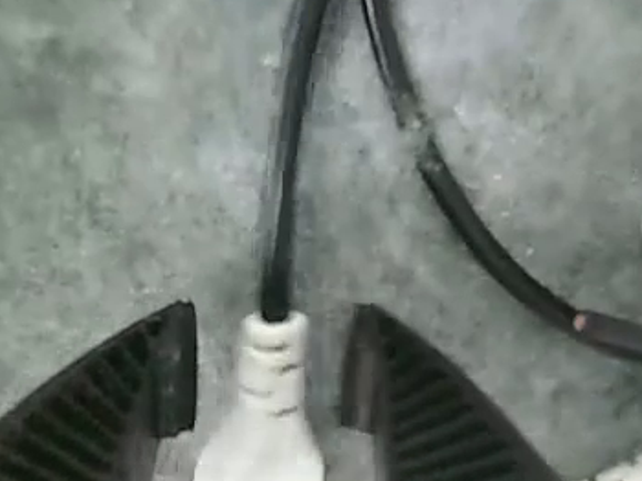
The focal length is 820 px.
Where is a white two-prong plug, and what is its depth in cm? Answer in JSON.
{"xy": [257, 465], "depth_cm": 13.3}
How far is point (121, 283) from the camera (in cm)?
12.9
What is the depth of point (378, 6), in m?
0.11
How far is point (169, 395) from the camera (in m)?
0.11
